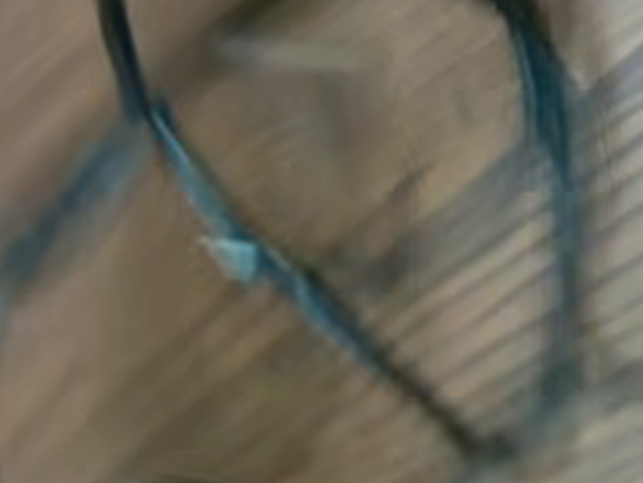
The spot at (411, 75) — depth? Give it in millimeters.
about 318 mm
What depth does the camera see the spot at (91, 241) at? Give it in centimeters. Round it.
about 41 cm
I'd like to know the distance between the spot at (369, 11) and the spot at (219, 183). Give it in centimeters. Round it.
about 8 cm
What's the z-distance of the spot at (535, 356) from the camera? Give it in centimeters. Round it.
about 31 cm
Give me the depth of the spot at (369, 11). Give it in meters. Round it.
about 0.32 m
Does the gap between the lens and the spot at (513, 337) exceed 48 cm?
no
